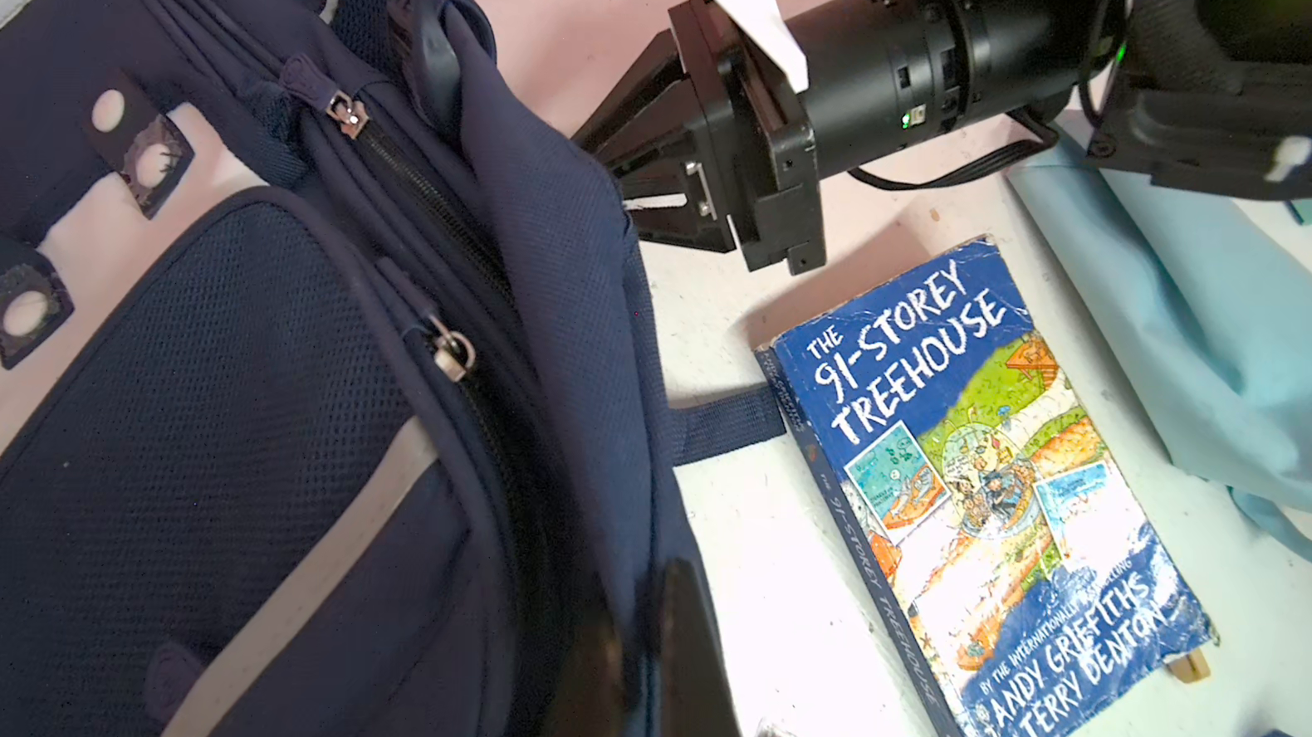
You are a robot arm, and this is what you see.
To carry something from the blue paperback book over to the zip slider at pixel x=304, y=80, which direction in the camera image does the arm travel, left or right?
Answer: Left.
To bring the blue paperback book into the middle of the view after focusing on the zip slider, should I tell the operator to pan left or right?
Answer: Right.
